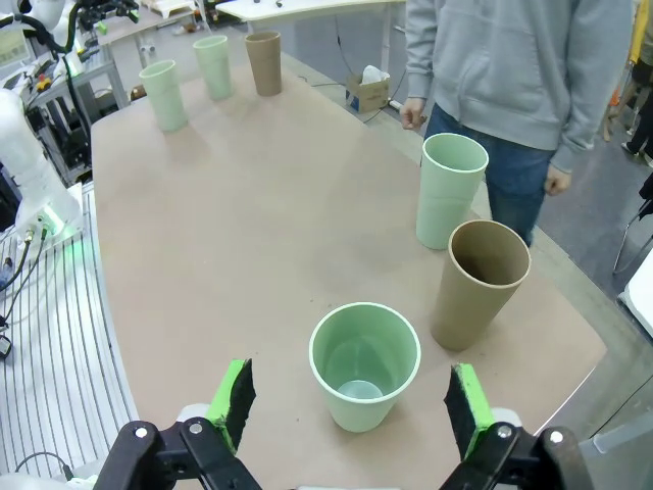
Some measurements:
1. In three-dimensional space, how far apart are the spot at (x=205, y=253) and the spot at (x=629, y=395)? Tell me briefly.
Best guess: 1743 millimetres.
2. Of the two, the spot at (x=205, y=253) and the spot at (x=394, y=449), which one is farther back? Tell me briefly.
The more distant is the spot at (x=205, y=253).
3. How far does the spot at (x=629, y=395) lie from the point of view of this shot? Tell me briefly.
It's 1129 millimetres away.
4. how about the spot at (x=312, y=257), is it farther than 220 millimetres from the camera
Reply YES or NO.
YES.
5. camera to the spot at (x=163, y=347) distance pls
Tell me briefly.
The camera is 458 millimetres from the spot at (x=163, y=347).
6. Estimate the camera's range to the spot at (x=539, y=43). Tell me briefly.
The camera is 507 millimetres from the spot at (x=539, y=43).
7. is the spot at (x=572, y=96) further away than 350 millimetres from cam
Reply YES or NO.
YES.
